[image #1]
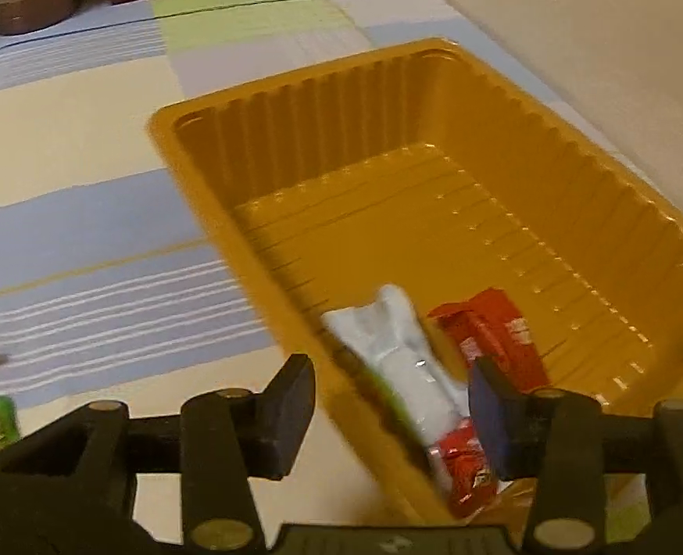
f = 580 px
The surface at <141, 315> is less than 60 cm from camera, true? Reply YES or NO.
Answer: YES
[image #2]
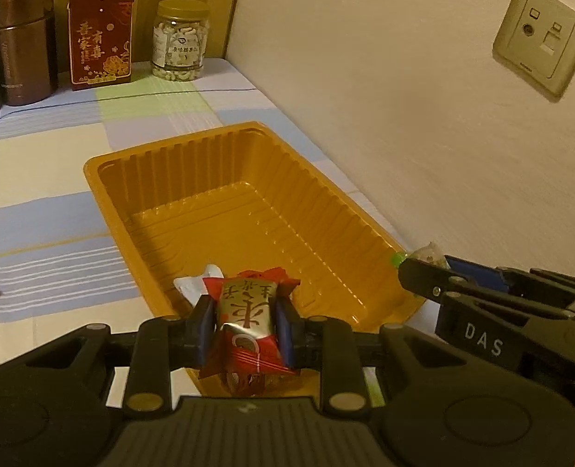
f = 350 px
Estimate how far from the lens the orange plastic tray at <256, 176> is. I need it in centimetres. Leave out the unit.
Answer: 40.1
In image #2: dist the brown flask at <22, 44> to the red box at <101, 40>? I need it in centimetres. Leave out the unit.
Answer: 13.1
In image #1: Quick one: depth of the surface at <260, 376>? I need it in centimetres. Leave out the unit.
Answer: 27.2
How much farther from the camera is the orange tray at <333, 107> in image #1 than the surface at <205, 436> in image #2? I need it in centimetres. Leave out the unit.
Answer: 28.7
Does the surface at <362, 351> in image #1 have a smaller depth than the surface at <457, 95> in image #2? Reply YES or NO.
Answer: YES
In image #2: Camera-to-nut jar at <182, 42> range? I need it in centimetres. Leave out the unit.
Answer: 49.9
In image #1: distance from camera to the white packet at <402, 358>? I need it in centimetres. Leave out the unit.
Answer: 25.5
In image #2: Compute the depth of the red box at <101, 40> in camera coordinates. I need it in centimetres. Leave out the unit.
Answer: 42.4
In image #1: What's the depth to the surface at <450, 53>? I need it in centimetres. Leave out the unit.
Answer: 35.8
